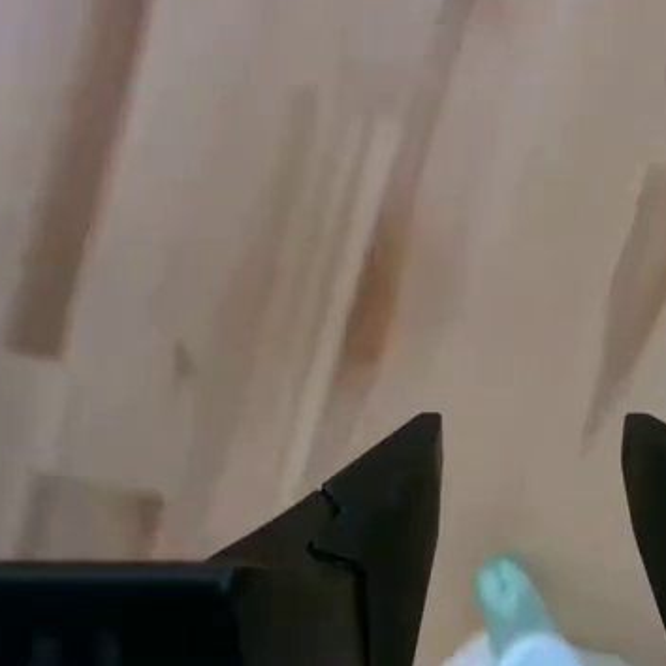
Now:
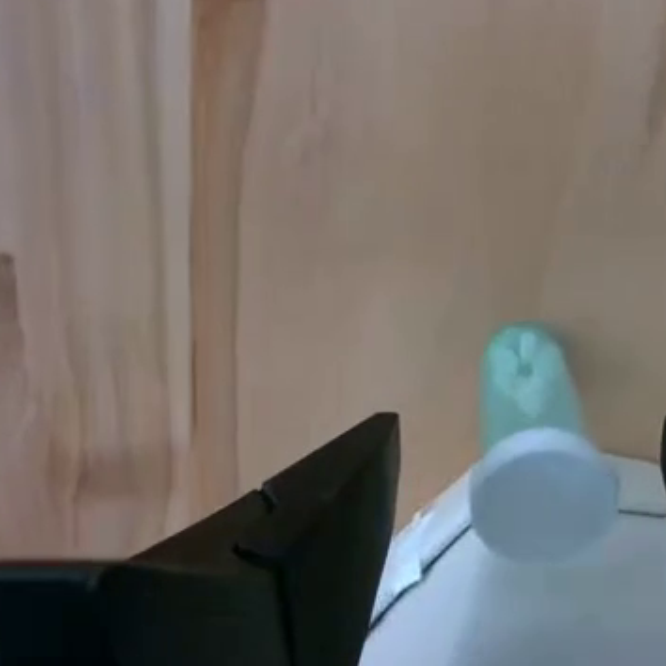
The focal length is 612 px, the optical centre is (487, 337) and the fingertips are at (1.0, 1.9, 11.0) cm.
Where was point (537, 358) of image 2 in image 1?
[511, 578]
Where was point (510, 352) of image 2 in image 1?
[493, 573]
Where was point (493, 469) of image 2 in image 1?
out of view
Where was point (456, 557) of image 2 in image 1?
out of view
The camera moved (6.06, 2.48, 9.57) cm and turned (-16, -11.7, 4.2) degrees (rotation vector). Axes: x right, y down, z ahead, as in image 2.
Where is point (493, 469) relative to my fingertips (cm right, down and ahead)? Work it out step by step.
Match in image 1: out of view, so can't triangulate
Depth ≈ 12.3 cm
Right of the camera = (x - centre x) * depth / focal length = (493 - 487) * 12.3 / 612 = 0.1 cm
Down from the camera = (y - centre y) * depth / focal length = (469 - 337) * 12.3 / 612 = 2.7 cm
From the fingertips = (right, down, depth) - fingertips = (0.1, 2.7, 12.3) - (1.0, 1.9, 11.0) = (-0.9, 0.8, 1.3) cm
Would the fingertips close on that exact spot? maybe
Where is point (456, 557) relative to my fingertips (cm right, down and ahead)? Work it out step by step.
Match in image 1: out of view, so can't triangulate
Depth ≈ 16.3 cm
Right of the camera = (x - centre x) * depth / focal length = (456 - 487) * 16.3 / 612 = -0.8 cm
Down from the camera = (y - centre y) * depth / focal length = (557 - 337) * 16.3 / 612 = 5.9 cm
From the fingertips = (right, down, depth) - fingertips = (-0.8, 5.9, 16.3) - (1.0, 1.9, 11.0) = (-1.8, 4.0, 5.3) cm
Would the fingertips close on that exact spot? no
